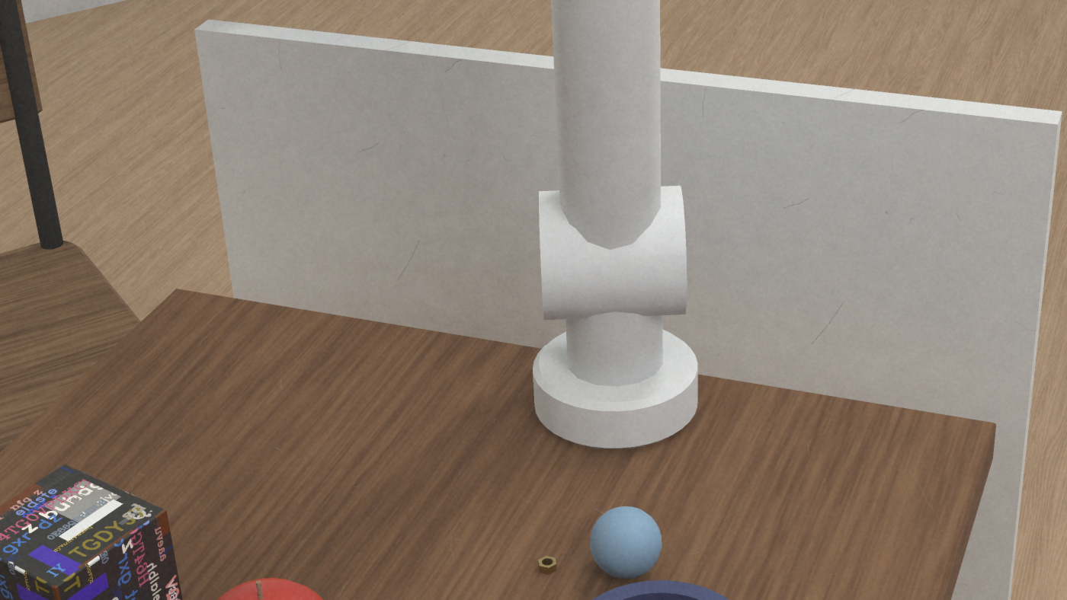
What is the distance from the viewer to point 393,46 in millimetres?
1294

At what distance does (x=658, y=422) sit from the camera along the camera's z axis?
1136 millimetres

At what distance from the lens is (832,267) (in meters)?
1.243

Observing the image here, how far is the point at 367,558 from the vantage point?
106.1 centimetres

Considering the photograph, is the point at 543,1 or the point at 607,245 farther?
the point at 543,1

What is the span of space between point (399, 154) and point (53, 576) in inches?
20.62

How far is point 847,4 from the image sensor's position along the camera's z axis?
13.581ft

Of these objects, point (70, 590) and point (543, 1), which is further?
point (543, 1)

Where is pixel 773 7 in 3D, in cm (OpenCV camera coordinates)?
(53.6, -65.3, 414.8)

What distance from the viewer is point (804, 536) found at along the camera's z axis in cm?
106.1

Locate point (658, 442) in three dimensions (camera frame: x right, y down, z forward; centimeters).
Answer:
(7.7, 8.8, 114.8)

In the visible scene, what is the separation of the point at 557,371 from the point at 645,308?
3.20 inches

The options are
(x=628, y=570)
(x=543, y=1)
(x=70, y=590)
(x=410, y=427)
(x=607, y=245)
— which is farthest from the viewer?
(x=543, y=1)

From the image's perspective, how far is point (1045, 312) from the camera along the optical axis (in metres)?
2.963

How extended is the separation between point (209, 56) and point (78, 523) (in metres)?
0.520

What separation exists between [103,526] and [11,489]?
25.1 cm

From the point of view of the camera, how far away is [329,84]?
132.0 cm
